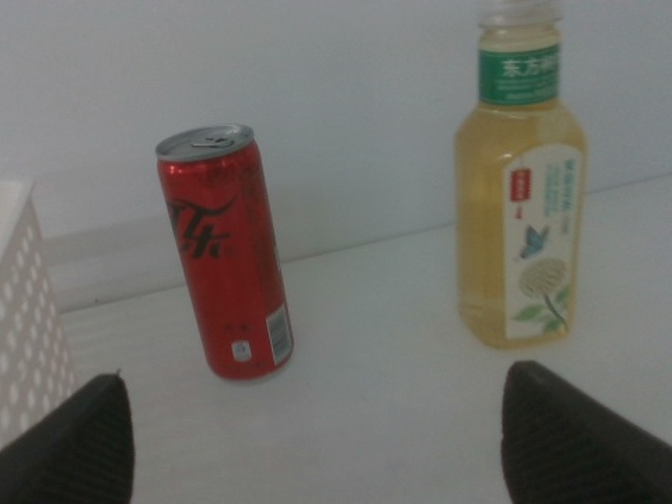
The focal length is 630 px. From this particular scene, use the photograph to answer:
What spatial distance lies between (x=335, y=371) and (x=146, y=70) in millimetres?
238

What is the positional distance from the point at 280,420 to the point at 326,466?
0.146 ft

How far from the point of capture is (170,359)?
0.42 m

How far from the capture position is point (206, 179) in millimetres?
308

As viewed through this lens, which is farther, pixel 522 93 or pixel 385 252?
pixel 385 252

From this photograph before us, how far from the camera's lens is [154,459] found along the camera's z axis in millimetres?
340

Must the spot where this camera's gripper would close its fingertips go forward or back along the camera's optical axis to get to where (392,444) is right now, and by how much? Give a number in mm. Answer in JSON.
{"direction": "forward", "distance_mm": 215}

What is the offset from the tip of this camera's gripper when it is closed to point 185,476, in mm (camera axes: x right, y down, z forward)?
(-75, 86, 209)

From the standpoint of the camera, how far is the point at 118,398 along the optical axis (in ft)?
0.36

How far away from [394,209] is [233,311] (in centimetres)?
21.9

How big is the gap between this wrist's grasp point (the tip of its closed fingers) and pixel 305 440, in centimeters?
23.4

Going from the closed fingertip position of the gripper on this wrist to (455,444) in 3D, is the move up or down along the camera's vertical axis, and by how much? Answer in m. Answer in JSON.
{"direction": "down", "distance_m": 0.067}

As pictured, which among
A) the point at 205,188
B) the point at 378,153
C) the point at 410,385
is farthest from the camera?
the point at 378,153

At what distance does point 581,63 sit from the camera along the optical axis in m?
0.52

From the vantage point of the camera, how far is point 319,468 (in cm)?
32.4

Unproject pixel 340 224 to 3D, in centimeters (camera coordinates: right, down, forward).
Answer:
(0.4, -2.3, 52.5)

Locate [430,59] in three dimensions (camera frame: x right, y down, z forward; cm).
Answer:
(7.0, -14.4, 48.1)

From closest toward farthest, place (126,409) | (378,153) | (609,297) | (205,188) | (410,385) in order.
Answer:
(126,409) < (205,188) < (410,385) < (609,297) < (378,153)

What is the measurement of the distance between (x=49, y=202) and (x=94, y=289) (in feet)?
0.26

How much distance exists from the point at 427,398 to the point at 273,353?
93 mm

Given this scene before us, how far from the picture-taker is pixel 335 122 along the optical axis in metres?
0.48

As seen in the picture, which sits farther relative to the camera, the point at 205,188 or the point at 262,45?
the point at 262,45

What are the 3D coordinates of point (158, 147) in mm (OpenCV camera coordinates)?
(-92, -54, 323)

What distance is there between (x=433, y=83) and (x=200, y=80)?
0.18 metres

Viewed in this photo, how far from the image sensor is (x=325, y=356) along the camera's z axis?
0.41 metres

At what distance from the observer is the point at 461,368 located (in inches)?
15.04

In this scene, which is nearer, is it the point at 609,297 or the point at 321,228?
the point at 609,297
